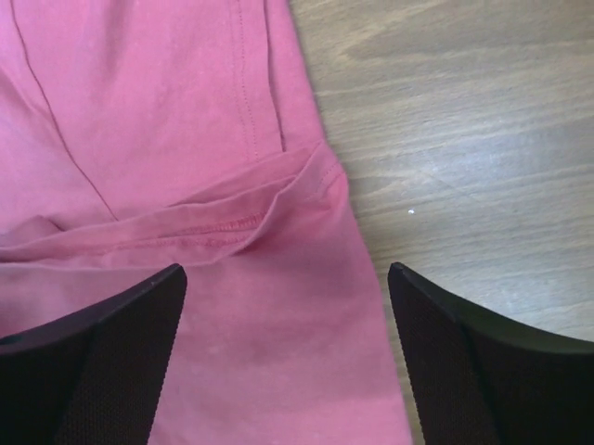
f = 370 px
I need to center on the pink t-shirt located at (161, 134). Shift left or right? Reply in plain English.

The pink t-shirt? left.

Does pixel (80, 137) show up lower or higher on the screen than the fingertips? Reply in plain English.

Pixel (80, 137) is higher in the camera image.

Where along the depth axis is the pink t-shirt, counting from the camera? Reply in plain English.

Close to 0.218 m.

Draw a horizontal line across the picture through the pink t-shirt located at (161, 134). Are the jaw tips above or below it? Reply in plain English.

The jaw tips appear below the pink t-shirt located at (161, 134) in the picture.

